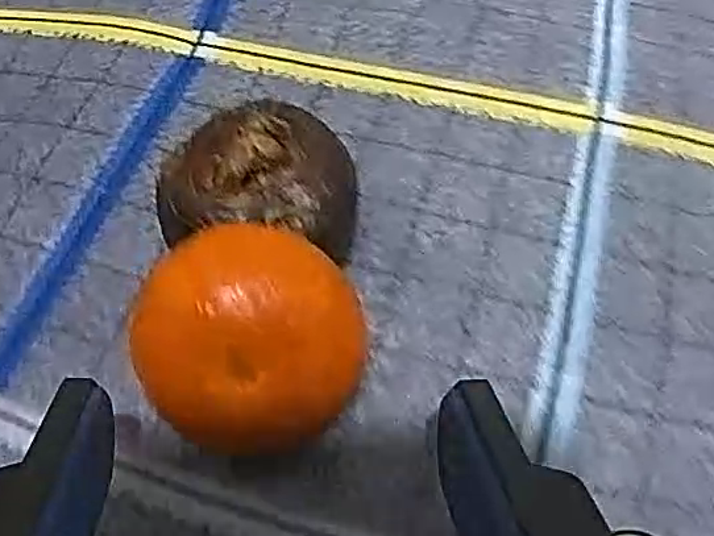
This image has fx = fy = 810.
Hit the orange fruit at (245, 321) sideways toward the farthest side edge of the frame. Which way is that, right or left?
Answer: right
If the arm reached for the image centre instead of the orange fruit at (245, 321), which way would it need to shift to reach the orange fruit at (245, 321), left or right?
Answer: left
